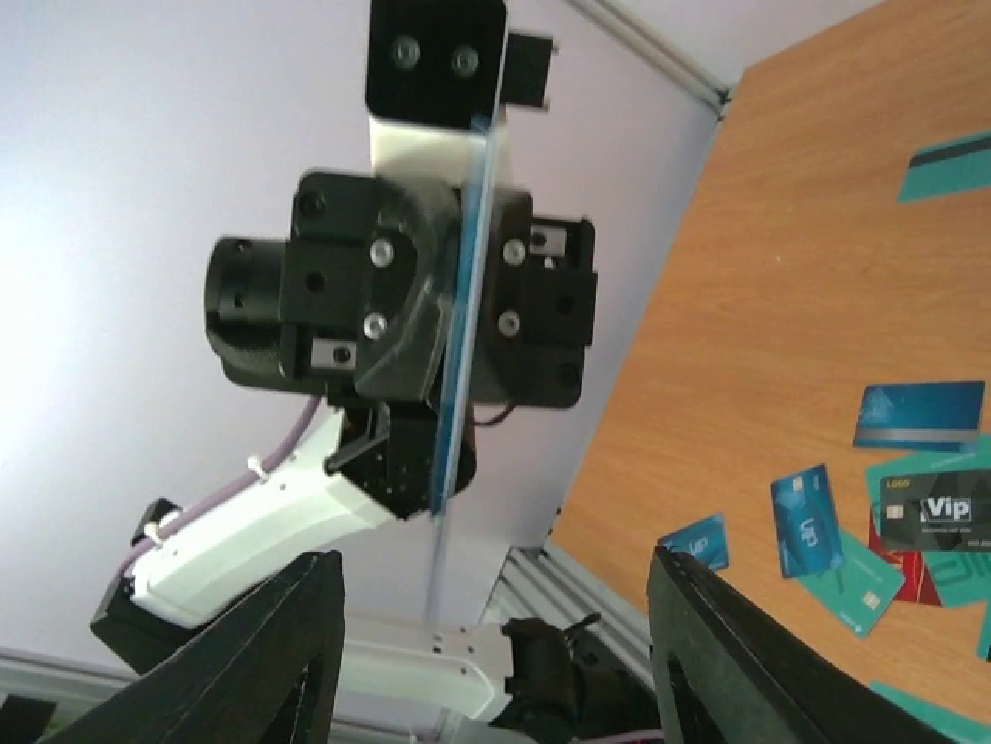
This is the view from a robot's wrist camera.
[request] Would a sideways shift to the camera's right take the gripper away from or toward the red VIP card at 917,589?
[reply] toward
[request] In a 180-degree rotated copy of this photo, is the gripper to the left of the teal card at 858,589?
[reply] no
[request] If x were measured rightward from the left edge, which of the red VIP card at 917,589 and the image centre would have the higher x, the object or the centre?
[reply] the object
